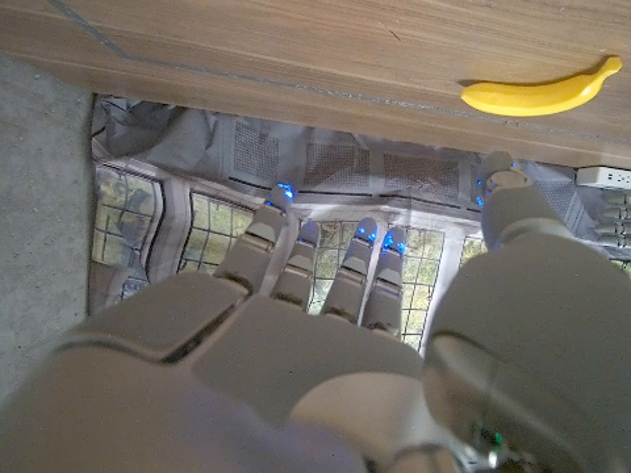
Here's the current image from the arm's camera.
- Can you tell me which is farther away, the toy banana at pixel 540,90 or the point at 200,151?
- The point at 200,151
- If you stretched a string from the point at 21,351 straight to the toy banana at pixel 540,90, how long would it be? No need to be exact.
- Approximately 1000 millimetres
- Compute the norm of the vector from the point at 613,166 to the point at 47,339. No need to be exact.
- Approximately 1450 millimetres
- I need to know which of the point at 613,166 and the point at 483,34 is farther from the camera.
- The point at 613,166
